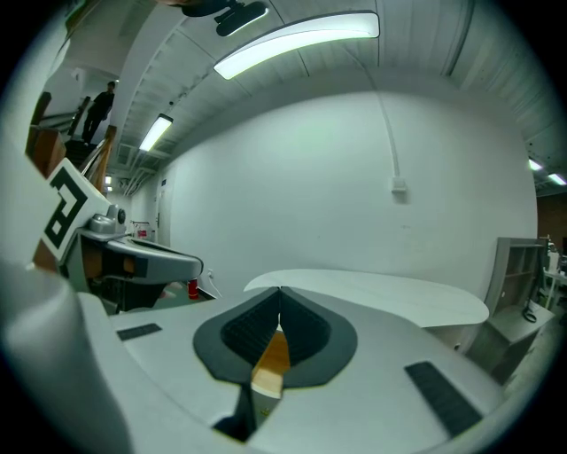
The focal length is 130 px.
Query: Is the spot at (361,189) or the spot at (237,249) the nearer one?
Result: spot at (361,189)
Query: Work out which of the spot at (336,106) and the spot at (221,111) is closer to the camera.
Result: spot at (336,106)
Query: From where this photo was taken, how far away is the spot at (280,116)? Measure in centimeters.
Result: 108.9
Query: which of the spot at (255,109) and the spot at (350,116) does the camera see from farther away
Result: spot at (255,109)
